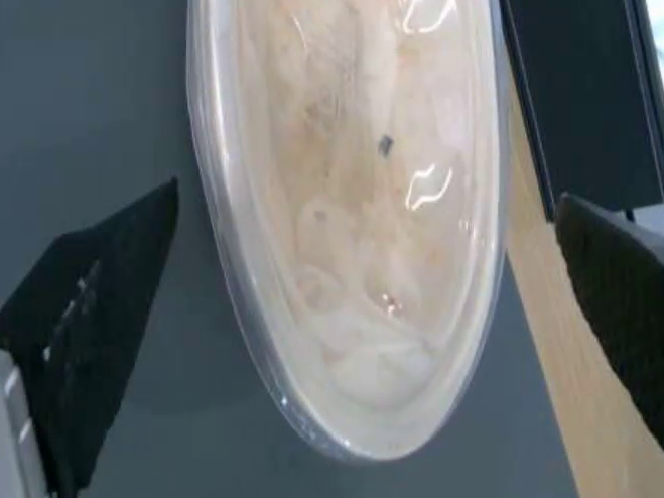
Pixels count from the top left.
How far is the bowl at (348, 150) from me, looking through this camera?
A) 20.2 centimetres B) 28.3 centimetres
A)
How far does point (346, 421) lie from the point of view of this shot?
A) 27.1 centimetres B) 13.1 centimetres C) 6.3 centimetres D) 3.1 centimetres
B)
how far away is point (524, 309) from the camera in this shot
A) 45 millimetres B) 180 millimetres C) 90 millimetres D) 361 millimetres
D)
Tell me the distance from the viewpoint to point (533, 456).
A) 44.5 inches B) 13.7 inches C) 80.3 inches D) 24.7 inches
B)
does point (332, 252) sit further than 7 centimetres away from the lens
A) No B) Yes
B)
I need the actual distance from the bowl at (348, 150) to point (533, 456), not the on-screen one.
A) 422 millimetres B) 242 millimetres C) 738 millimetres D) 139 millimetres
B)
